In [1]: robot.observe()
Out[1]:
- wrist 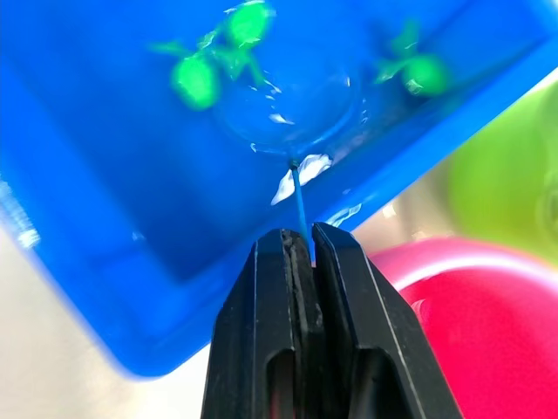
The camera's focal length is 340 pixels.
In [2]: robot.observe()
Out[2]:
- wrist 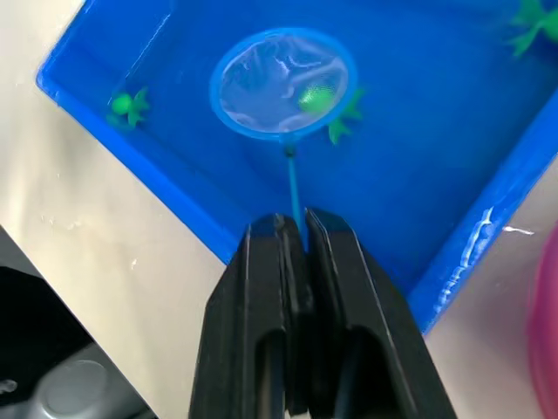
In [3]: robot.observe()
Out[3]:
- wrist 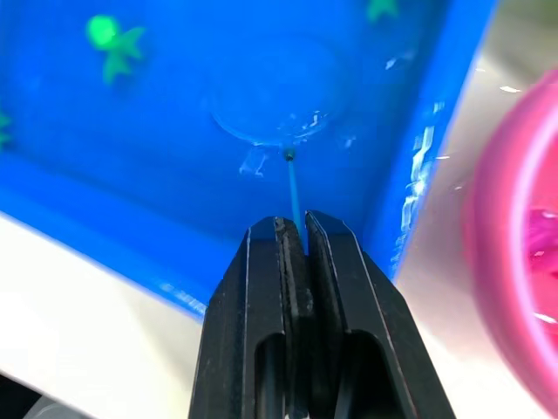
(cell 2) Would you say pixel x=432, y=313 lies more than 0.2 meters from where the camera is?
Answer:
No
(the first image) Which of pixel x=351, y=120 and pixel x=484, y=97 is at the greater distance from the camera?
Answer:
Pixel x=351, y=120 is the more distant one.
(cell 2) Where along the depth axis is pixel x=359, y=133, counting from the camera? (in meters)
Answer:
0.19 meters, roughly.
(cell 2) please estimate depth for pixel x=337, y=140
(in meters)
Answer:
0.19 meters, roughly.
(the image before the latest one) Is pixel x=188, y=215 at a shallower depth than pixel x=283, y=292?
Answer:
No
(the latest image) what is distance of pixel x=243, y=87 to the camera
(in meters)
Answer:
0.17 meters, roughly.
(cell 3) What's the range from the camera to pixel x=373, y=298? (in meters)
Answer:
Looks like 0.06 meters.
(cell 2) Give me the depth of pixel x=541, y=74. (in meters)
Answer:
That's 0.16 meters.
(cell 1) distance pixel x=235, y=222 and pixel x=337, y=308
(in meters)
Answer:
approx 0.11 meters
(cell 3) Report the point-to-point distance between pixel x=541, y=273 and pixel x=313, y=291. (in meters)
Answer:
0.12 meters
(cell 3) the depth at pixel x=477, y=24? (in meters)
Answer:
About 0.10 meters.
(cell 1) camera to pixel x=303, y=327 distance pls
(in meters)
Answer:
Somewhere near 0.06 meters.
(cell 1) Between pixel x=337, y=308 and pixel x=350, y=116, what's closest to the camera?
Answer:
Pixel x=337, y=308 sits closer.
